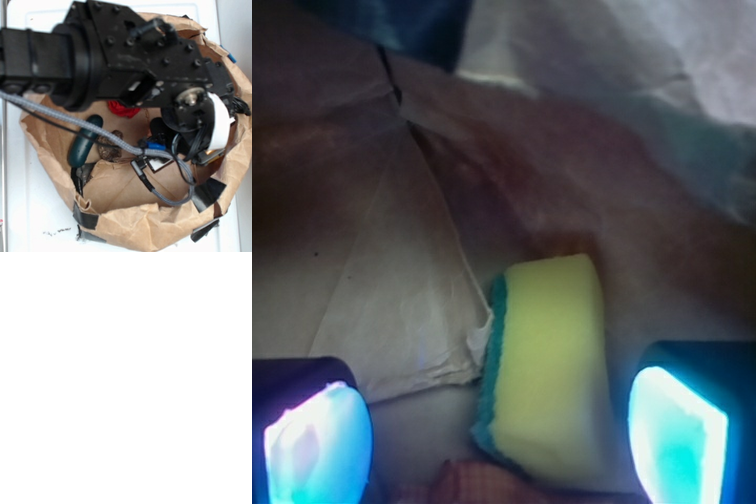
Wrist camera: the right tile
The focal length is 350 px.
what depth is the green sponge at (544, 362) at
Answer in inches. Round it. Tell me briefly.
From the viewpoint of this photo, the green sponge at (544, 362) is 3 inches away.

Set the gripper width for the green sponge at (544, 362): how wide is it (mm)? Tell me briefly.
For the green sponge at (544, 362), the width is 31 millimeters.

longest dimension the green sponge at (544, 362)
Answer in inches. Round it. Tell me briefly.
Physically, the green sponge at (544, 362) is about 2 inches in length.

